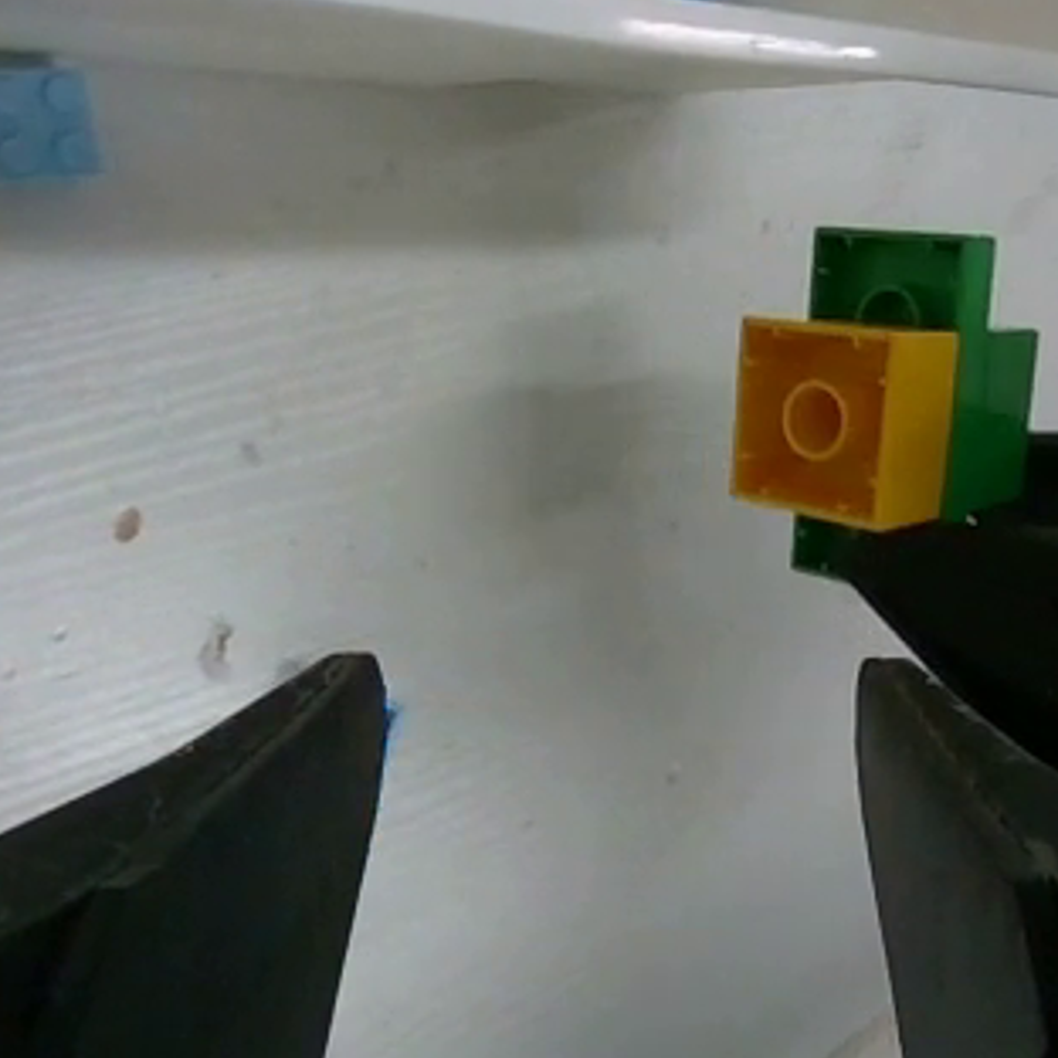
Measure the width of the yellow brick @ [842, 405] from the image. In cm, please. Round it.

Somewhere near 4 cm.

Roughly how far is the blue brick @ [28, 116] from the yellow brick @ [842, 405] in the actual scene? In cm, please. Round it.

Looks like 13 cm.

